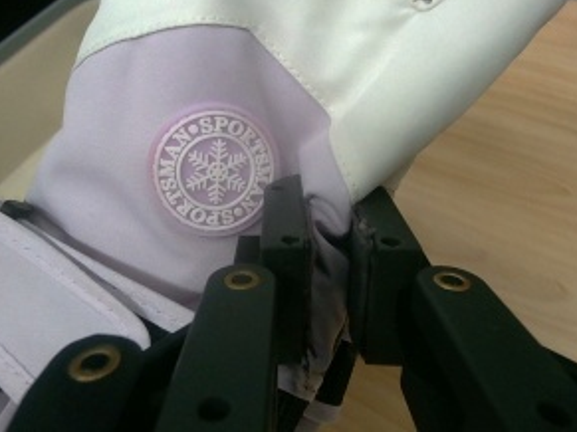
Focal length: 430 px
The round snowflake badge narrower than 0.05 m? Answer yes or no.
yes
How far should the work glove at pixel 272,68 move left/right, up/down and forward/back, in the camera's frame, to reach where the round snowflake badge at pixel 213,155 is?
left by 0.013 m / down by 0.020 m / back by 0.002 m
